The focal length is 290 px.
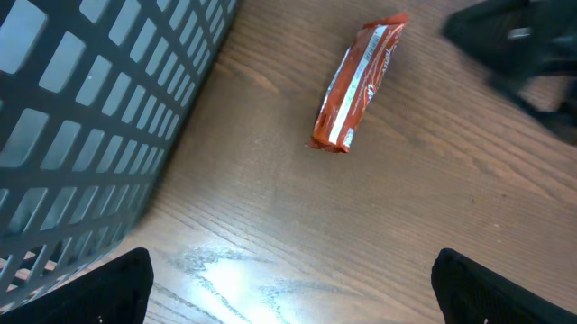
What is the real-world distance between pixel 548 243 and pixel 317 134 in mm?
294

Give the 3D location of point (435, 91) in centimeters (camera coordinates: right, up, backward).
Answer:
(17.2, 8.5, -34.7)

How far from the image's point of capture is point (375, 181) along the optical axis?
33.6 centimetres

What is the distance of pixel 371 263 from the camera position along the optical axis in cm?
32.7

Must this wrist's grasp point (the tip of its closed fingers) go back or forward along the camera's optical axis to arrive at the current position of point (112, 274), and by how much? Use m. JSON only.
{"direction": "back", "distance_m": 0.018}

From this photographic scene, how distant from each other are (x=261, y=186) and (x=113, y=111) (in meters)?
0.18

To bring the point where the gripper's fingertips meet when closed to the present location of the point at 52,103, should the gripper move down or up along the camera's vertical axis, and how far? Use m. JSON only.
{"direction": "up", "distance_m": 0.060}

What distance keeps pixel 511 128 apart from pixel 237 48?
0.34 metres

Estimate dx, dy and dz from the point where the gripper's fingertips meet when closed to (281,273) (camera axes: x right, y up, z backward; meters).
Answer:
(-0.009, -0.089, -0.229)

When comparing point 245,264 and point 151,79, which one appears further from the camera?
point 245,264

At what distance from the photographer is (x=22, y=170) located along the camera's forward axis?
127mm

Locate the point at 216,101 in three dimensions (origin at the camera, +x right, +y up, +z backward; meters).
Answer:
(-0.086, 0.071, -0.340)

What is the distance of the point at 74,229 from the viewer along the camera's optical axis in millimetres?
188

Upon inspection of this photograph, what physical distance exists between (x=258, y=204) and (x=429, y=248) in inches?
7.88

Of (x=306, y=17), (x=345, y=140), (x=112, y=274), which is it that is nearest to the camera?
(x=112, y=274)

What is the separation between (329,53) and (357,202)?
17.9 centimetres

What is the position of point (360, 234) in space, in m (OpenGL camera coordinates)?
(0.078, -0.081, -0.330)

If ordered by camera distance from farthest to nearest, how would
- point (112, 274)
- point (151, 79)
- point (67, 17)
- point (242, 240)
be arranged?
point (242, 240), point (151, 79), point (67, 17), point (112, 274)

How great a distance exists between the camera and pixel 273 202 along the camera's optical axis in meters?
0.33

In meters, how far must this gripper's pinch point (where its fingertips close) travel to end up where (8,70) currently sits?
0.12

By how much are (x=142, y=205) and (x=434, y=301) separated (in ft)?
1.09

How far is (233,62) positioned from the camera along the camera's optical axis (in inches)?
13.60

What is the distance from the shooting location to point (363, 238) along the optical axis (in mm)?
329

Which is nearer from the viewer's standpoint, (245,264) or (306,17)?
(245,264)

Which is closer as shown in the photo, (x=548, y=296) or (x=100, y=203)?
(x=100, y=203)

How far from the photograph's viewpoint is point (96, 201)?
7.89 inches

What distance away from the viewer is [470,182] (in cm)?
33.8
